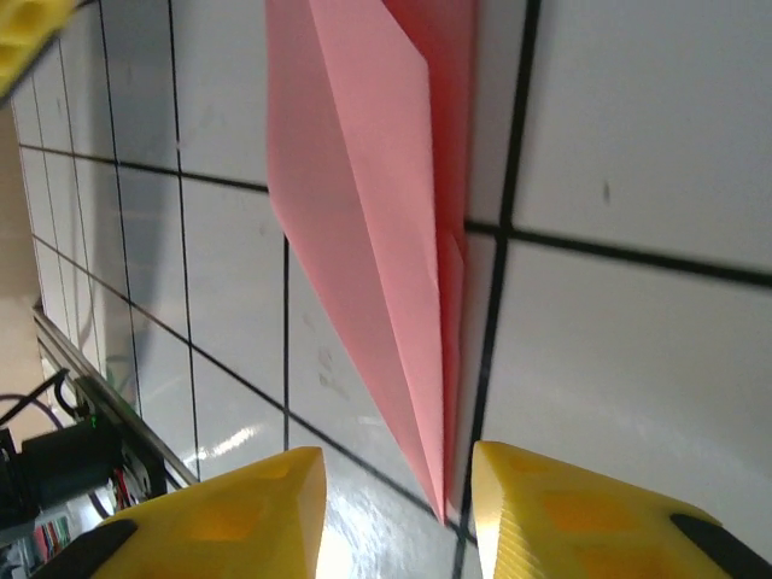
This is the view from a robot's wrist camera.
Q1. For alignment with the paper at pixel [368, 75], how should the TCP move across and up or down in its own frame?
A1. Left: 0.3 inches; up: 2.7 inches

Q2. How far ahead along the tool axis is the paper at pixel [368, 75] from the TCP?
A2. Approx. 3.9 inches

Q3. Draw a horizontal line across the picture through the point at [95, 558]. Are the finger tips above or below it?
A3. Above

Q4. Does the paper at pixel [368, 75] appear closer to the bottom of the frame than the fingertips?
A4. No

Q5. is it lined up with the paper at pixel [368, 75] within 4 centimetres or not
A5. No

